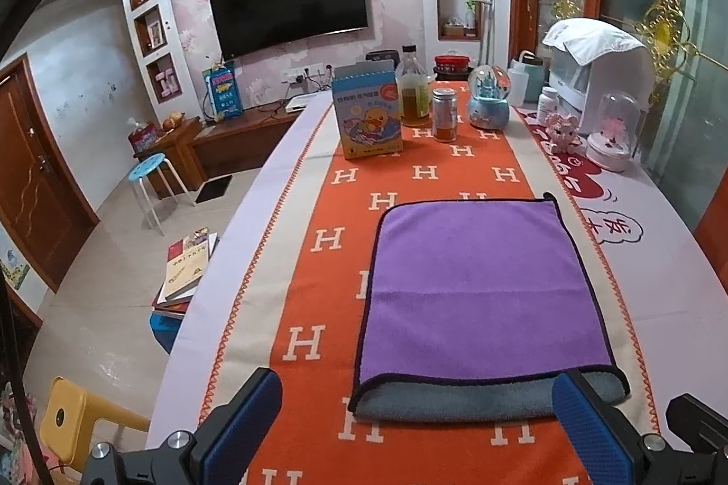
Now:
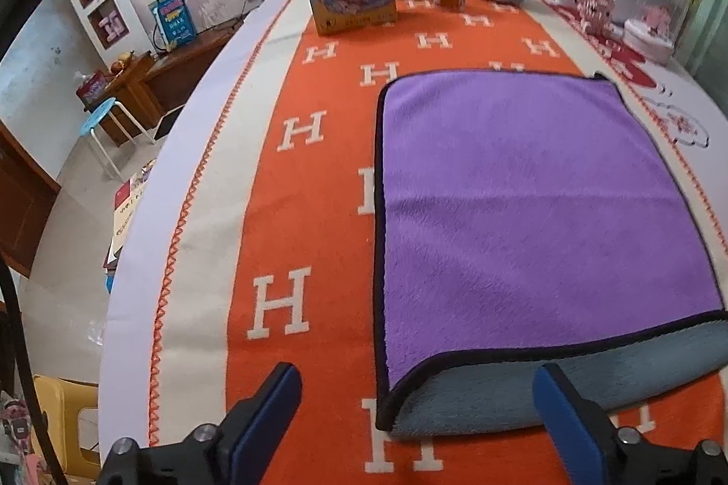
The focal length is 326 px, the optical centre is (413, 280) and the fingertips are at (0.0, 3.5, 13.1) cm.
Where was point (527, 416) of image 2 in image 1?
[435, 416]
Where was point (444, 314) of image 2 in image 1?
[394, 355]
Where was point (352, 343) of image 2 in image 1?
[343, 367]
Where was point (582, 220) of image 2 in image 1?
[494, 307]
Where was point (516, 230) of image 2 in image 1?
[446, 313]
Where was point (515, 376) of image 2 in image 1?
[430, 392]
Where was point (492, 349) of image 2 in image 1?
[416, 375]
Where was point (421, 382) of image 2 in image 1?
[373, 387]
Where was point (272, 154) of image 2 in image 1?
[307, 252]
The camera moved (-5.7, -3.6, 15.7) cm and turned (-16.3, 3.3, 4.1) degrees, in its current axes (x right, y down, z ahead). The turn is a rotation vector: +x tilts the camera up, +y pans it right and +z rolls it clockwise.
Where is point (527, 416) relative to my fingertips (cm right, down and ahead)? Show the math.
Same point in image 1: (435, 416)
Lens distortion: too large to triangulate
Depth ≈ 16.6 cm
Right of the camera ≈ 6.5 cm
Down from the camera ≈ 7.8 cm
From the fingertips = (right, down, depth) - fingertips = (6.5, 7.8, 16.6) - (0.0, 3.5, 13.1) = (6.5, 4.3, 3.5) cm
Between the fingers? no
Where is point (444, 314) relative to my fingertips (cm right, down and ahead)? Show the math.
Same point in image 1: (394, 355)
Lens distortion: small
Without the rotation = (394, 355) rotated by (16.3, -3.3, -4.1) degrees = (378, 263)
Parallax in x = 378 - 444 = -66 px
Pixels from centre = 378 - 413 = -35 px
Depth = (focal length · move right - pixels from centre · move ahead) / parallax = (326 · (-5.7) - (-35) · 15.7) / (-66) = (-1858.2 - (-549.5)) / (-66) = -1308.7 / (-66) = 19.8 cm
Right of the camera = (x - centre x) · depth / focal length = (444 - 413) · 19.8 / 326 = 1.9 cm
Down from the camera = (y - centre y) · depth / focal length = (314 - 280) · 19.8 / 326 = 2.1 cm
From the fingertips = (right, down, depth) - fingertips = (1.9, 2.1, 19.8) - (0.0, 3.5, 13.1) = (1.9, -1.4, 6.7) cm
Between the fingers? no
